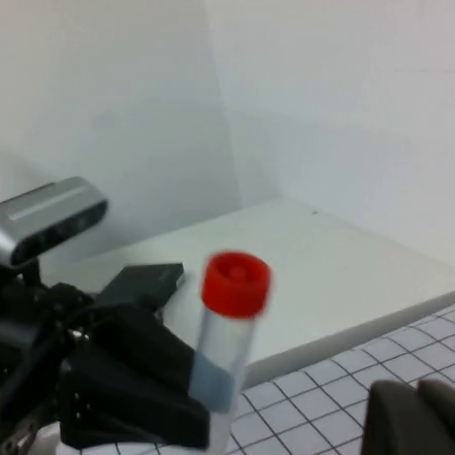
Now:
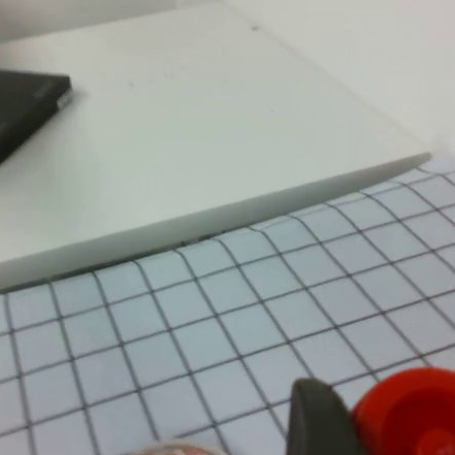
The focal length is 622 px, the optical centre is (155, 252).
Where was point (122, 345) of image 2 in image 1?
[276, 435]
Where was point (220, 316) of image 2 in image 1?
[345, 408]
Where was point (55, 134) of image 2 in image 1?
[180, 304]
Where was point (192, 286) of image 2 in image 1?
[318, 391]
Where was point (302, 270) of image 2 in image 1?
[400, 372]
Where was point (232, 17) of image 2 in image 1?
[296, 206]
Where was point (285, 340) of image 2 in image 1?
hidden
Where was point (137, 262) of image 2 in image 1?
[272, 381]
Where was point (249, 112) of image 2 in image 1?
[328, 271]
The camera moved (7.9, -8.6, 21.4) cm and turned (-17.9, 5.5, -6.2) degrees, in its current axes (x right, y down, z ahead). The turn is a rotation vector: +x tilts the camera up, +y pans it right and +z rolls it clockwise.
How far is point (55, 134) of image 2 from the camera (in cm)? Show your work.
Match in image 1: (180, 304)
Lens distortion: small
Corrected for the turn = (180, 304) rotated by (17.9, -5.5, 6.2) degrees = (125, 106)
Parallax in x = 125 - 55 = 70 px
Pixels from centre = 125 - 155 = -30 px
Depth = (focal length * move right - pixels from centre * move ahead) / parallax = (622 * 7.9 - (-30) * 21.4) / 70 = (4913.8 - (-642)) / 70 = 5555.8 / 70 = 79.4 cm
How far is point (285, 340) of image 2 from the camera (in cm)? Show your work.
Match in image 1: hidden, so can't triangulate
Estimated depth: about 48.2 cm
